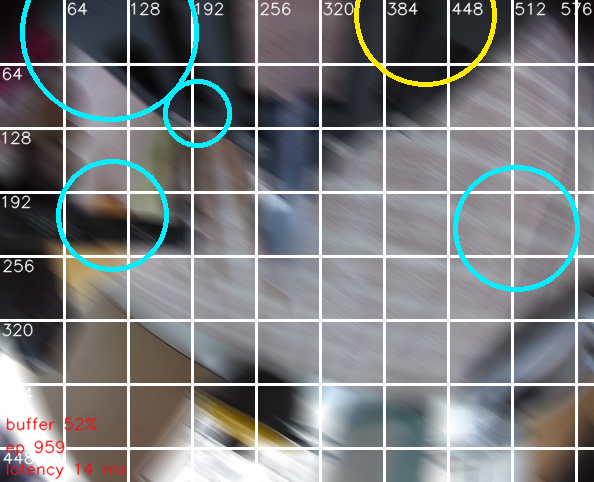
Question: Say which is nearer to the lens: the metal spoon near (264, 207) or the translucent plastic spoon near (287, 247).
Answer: The translucent plastic spoon.

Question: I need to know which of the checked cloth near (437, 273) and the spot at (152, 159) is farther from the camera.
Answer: The spot at (152, 159).

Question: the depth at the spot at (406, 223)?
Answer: 14 cm.

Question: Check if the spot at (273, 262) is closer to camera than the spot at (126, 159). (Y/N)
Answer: Y.

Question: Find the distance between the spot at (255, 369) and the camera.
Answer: 29 cm.

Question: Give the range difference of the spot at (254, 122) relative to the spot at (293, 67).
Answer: -5 cm.

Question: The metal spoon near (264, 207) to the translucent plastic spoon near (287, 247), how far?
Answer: 5 cm.

